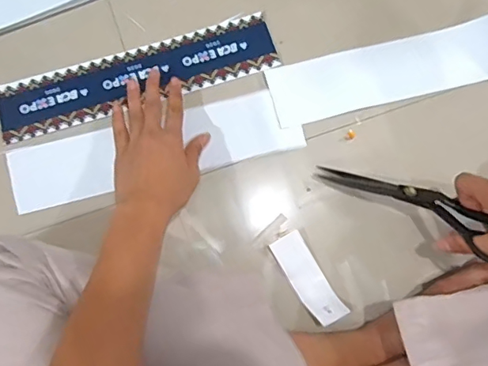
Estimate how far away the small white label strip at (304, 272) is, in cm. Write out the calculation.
Edge pixels: (281, 236), (337, 322)
Physical span ≈ 11.1 cm
Apparent span = √((337 − 281)² + (322 − 236)²) = 103 px
Focal length ≈ 500 px
Distance = focal length × physical span ÷ apparent span = 500 × 11.1 ÷ 103 = 53.9 cm
